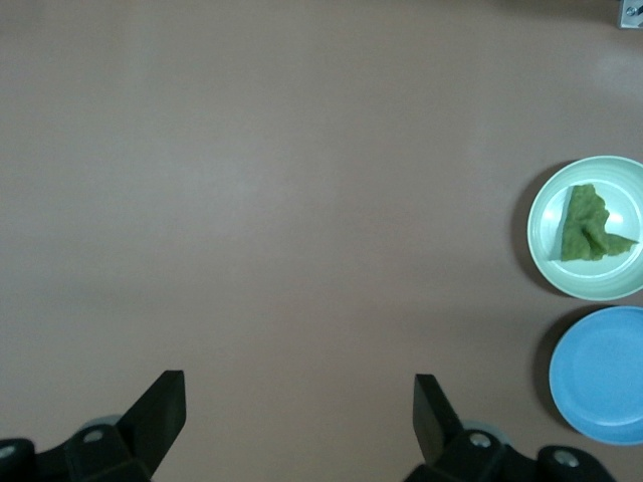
**the depth at point column 393, row 93?
(1) 879 millimeters
(2) 559 millimeters**
2

**distance camera point column 359, row 382
(1) 355 millimeters
(2) 963 millimeters
(3) 585 millimeters**
3

**Measure how far point column 440, row 131 and point column 47, row 362 are from each other.
(1) 2086 millimeters
(2) 407 millimeters
(3) 1209 millimeters
(4) 701 millimeters**
4

**Along the viewing direction, how far away is point column 47, row 362?
(1) 912 millimeters
(2) 612 millimeters**
2

**Could you work out the distance between point column 607, row 87 and point column 622, row 296?
(1) 293 millimeters
(2) 170 millimeters**
1

